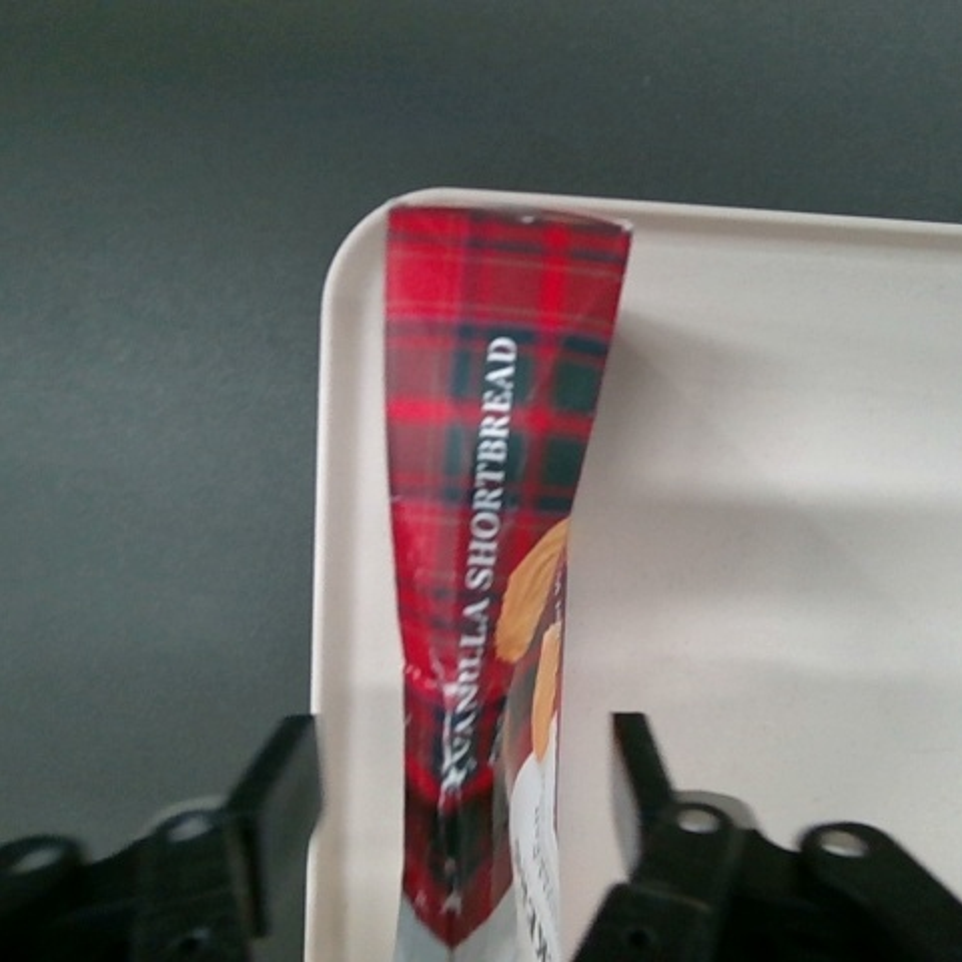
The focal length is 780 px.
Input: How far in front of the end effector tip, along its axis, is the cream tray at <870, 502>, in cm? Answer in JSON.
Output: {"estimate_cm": 7.8}
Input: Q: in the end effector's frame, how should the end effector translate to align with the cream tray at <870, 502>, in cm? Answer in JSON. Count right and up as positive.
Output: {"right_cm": 12.1, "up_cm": 3.7}
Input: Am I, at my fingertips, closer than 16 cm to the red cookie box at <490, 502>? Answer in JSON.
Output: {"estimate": true}
